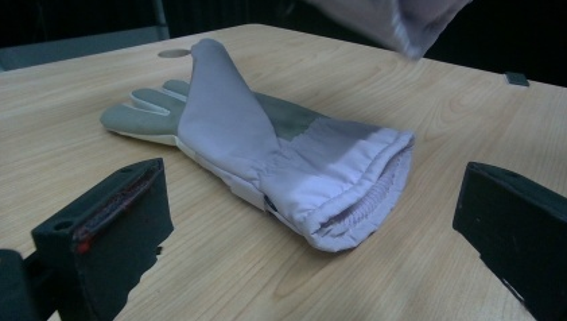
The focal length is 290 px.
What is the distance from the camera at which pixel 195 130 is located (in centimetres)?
20.2

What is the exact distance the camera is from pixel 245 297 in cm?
13.5

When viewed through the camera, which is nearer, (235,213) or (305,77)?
(235,213)

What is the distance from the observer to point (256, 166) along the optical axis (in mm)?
172

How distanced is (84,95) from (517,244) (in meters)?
0.387

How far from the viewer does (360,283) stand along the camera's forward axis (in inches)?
5.54

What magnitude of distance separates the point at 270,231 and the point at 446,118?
0.218 metres

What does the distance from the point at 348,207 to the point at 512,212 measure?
0.081 meters

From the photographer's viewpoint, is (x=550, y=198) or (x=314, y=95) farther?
(x=314, y=95)

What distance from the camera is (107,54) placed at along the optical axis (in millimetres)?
456

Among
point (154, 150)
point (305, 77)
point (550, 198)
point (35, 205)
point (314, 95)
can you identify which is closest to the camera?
point (550, 198)

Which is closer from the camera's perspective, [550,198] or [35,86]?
[550,198]

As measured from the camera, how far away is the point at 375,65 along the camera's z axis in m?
0.415

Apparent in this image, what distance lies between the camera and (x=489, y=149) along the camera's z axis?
23.8 cm

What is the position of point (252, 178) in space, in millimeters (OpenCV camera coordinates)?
(-18, 11, 171)

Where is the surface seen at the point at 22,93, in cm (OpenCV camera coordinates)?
(-29.0, -7.4, 32.3)

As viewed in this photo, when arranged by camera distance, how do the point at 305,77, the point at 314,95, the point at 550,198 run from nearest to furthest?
the point at 550,198 → the point at 314,95 → the point at 305,77

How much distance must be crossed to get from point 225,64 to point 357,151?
0.122 metres

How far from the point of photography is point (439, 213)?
0.588ft

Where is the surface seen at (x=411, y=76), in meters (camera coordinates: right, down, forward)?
(0.166, -0.109, 0.378)

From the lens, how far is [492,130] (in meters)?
0.264

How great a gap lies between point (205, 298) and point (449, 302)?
112 millimetres

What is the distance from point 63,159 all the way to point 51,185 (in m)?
0.032
